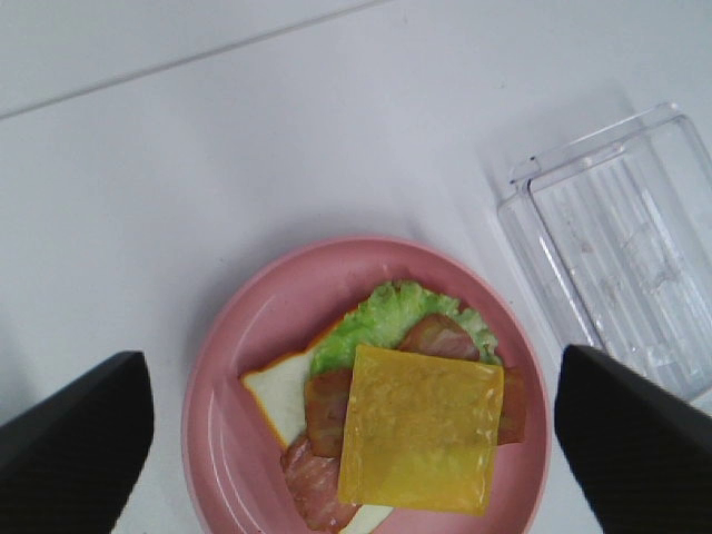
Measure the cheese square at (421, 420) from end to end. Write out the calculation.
True span ≈ 7.9 cm
Edges: (411, 507), (430, 356)
Span in pixels = √((430 − 411)² + (507 − 356)²) = 152 px
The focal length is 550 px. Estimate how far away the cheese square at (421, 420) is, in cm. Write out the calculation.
Depth = focal length × true span ÷ span in pixels = 550 × 7.9 ÷ 152 = 28.6 cm
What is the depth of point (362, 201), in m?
0.356
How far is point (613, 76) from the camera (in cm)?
41.6
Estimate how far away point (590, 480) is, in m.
0.108
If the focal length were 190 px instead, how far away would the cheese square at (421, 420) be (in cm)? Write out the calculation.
Depth = focal length × true span ÷ span in pixels = 190 × 7.9 ÷ 152 = 9.9 cm
